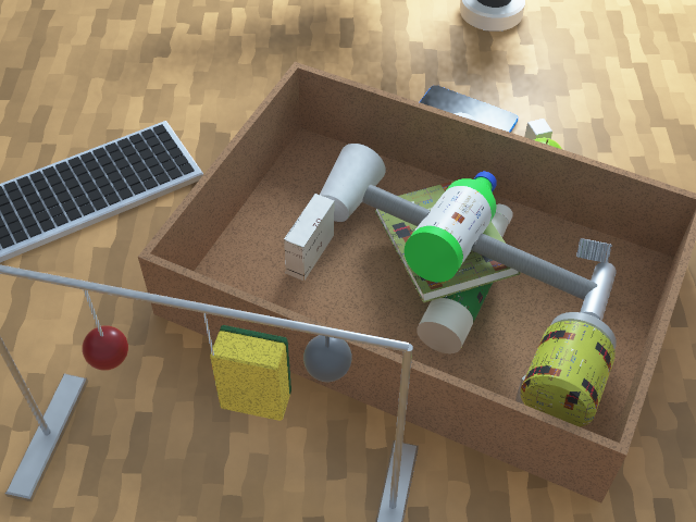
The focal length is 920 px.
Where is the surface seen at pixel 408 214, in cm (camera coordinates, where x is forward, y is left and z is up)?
(114.3, -7.5, 5.7)

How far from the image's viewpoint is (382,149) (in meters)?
1.370

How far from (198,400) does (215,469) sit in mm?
95

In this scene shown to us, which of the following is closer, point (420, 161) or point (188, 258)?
point (188, 258)

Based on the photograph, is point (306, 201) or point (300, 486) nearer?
point (300, 486)

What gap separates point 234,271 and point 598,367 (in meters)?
0.500

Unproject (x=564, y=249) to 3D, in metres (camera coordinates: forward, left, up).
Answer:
(1.270, -0.300, 0.016)

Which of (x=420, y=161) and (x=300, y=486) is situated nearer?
(x=300, y=486)

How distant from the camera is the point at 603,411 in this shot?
3.653ft

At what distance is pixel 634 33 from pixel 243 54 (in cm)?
66.6

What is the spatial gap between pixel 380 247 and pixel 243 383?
0.435 metres

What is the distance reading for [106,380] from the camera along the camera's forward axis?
114.4 cm

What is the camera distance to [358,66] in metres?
1.511

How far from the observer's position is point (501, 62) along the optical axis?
152.0 cm

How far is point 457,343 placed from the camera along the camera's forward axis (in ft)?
3.719

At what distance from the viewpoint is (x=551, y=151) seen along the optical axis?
1.223 m

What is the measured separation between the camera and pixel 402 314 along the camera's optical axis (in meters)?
1.201
